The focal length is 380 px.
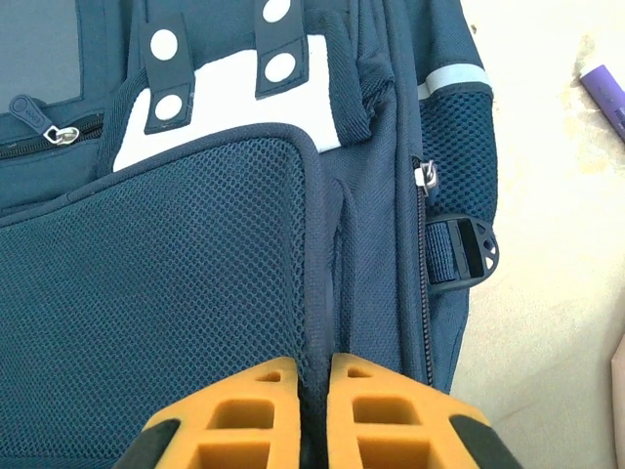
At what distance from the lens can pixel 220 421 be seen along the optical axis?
0.068 meters

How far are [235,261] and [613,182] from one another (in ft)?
0.946

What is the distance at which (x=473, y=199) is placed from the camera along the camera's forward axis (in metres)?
0.167

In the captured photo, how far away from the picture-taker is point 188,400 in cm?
7.0

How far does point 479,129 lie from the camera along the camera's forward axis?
17.3 centimetres

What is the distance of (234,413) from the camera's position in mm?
73

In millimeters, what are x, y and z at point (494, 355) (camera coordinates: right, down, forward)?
(119, 79, 242)

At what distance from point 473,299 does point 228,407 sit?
217mm

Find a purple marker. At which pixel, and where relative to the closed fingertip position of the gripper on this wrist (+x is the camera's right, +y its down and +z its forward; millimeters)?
(605,93), offset (214, -134, 179)

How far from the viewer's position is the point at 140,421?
0.125 meters

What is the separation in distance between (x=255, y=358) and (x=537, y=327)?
21.7cm

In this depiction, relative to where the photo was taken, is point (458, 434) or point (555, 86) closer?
point (458, 434)

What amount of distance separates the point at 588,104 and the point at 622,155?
45 millimetres

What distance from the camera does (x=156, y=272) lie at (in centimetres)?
13.1

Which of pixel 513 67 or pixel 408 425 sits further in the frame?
pixel 513 67

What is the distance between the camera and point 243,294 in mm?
113

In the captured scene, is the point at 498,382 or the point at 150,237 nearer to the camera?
the point at 150,237

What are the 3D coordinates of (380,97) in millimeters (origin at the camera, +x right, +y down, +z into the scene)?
(27, -50, 141)
